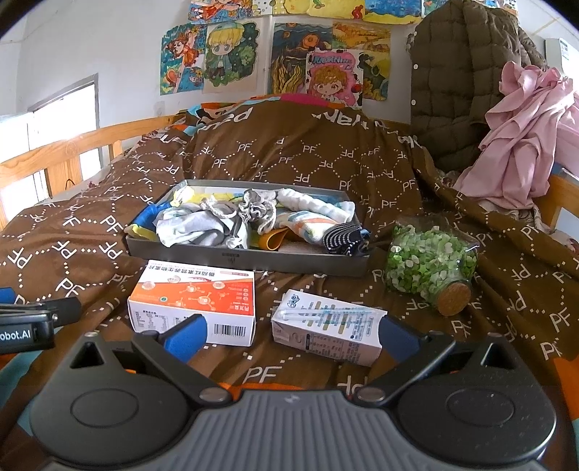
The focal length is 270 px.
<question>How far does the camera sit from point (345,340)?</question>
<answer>24.2 centimeters</answer>
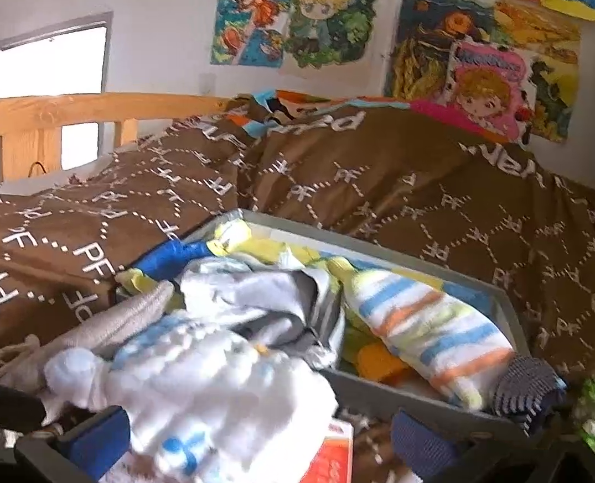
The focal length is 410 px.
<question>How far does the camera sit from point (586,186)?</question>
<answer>92.6 centimeters</answer>
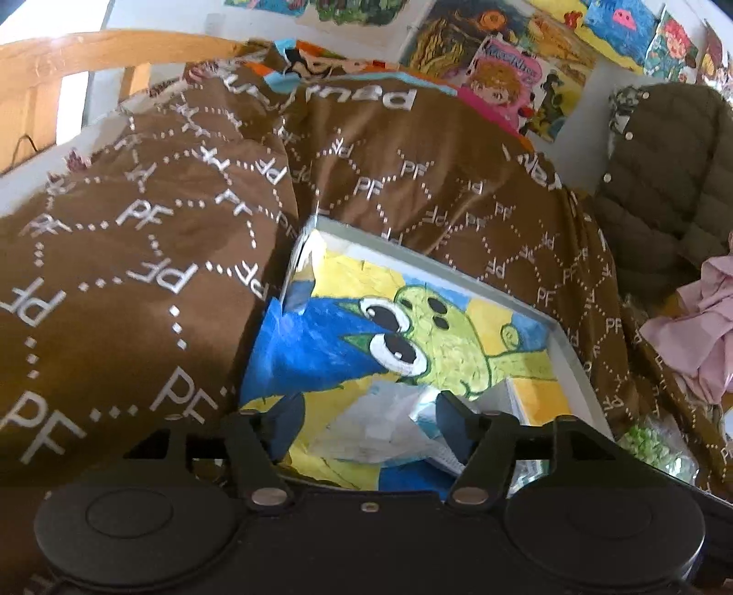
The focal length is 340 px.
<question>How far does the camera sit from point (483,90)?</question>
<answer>78.4 centimeters</answer>
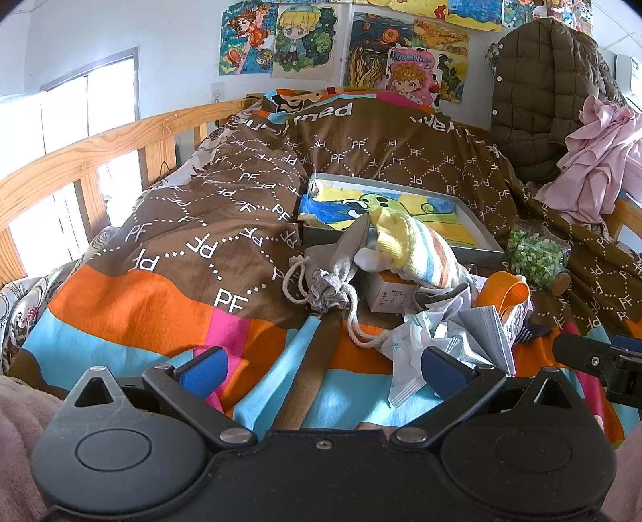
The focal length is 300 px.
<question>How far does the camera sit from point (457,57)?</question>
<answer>95.3 centimeters</answer>
